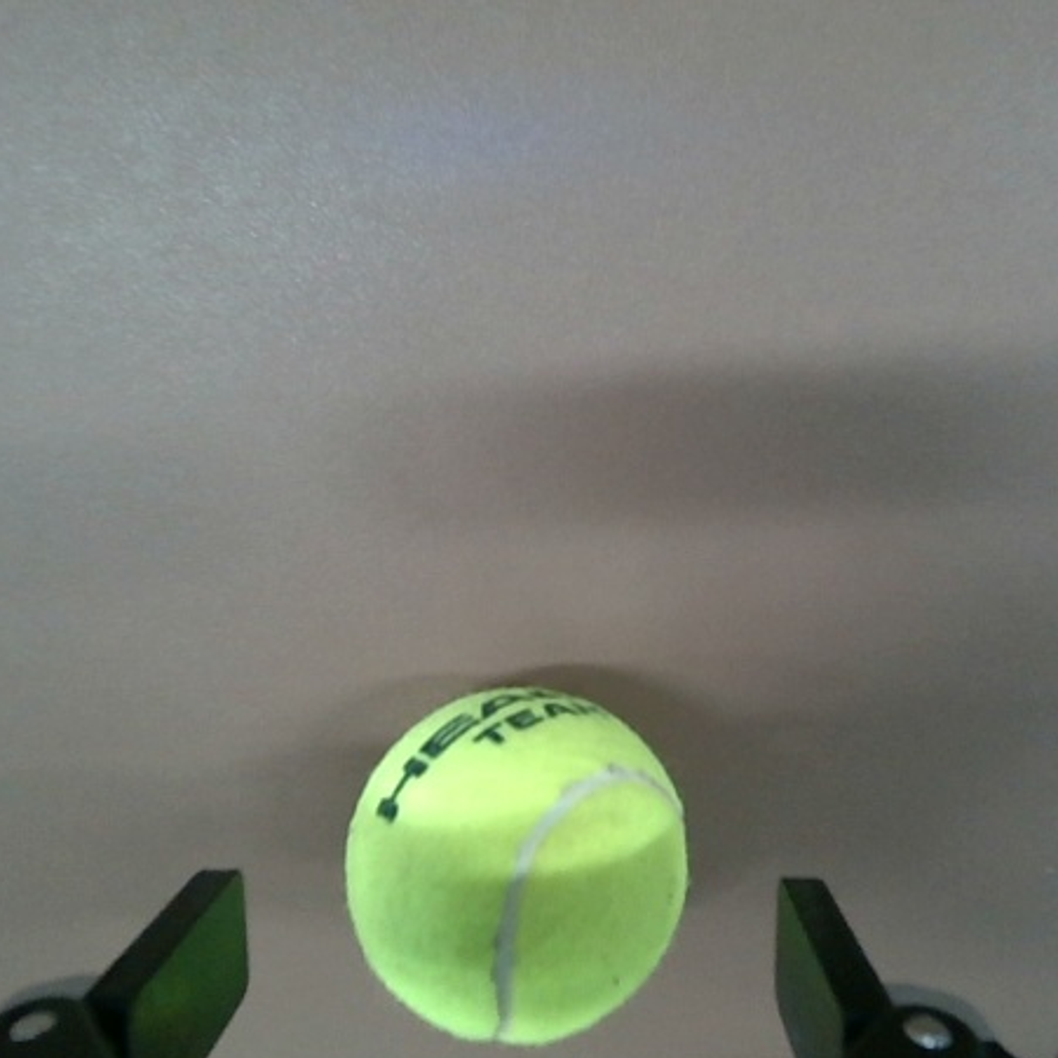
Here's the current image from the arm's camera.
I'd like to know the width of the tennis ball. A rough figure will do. Around 65 millimetres, I'd say.
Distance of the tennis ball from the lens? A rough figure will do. It's about 156 millimetres away.
